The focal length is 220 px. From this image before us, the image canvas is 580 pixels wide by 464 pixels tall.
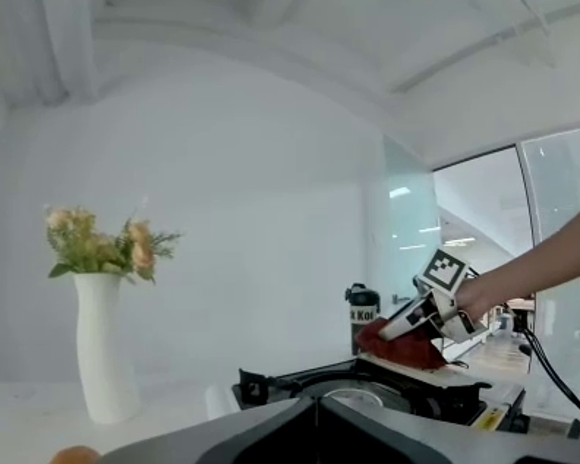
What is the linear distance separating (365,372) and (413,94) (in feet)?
9.390

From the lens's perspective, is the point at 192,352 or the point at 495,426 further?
the point at 192,352

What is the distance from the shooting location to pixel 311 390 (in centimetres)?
22.1

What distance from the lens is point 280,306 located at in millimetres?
1107

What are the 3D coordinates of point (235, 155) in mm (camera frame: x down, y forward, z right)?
(-405, 1184, -288)

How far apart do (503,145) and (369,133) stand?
3.971ft

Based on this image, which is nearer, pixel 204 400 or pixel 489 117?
pixel 204 400

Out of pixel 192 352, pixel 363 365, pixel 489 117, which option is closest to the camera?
pixel 363 365

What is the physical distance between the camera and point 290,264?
1.189 m

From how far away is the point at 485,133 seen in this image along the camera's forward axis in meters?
1.579

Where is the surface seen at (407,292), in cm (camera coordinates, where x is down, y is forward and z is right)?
(44.8, 156.2, 93.8)

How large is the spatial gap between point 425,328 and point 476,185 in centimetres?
239.8

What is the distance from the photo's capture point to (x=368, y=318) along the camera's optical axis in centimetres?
55.7

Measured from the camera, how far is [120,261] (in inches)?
12.10

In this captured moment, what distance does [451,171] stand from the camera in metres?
1.934

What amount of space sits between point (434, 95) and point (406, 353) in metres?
2.687

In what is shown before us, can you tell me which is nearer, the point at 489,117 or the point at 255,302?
the point at 255,302

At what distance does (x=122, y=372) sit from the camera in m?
0.273

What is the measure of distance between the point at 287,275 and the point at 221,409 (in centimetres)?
98.7

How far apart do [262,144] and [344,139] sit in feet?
2.112

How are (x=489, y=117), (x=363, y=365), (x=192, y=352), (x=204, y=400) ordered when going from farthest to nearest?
(x=489, y=117) > (x=192, y=352) > (x=204, y=400) > (x=363, y=365)

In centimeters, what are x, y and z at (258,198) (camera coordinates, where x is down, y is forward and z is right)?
(-17.8, 118.8, -16.4)

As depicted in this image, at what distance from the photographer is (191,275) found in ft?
3.137
